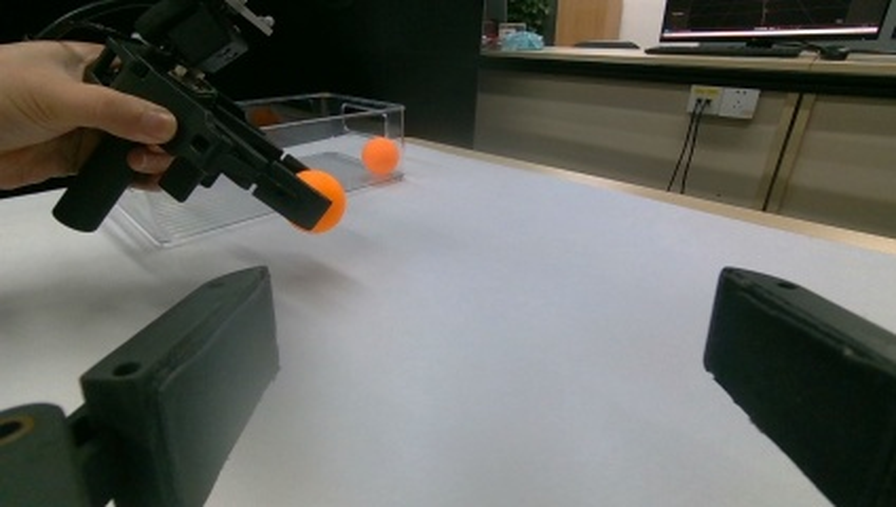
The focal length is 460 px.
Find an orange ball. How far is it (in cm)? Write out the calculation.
Position in the image: (381, 153)
Edges: (380, 138), (380, 174)
Size in the image = 174 − 138 = 36 px
Real size ≈ 3.7 cm
Distance = focal length × real size / size in the image = 460 × 3.7 / 36 = 47.3 cm
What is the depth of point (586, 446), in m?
0.186
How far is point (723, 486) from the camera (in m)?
0.169
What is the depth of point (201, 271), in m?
0.323
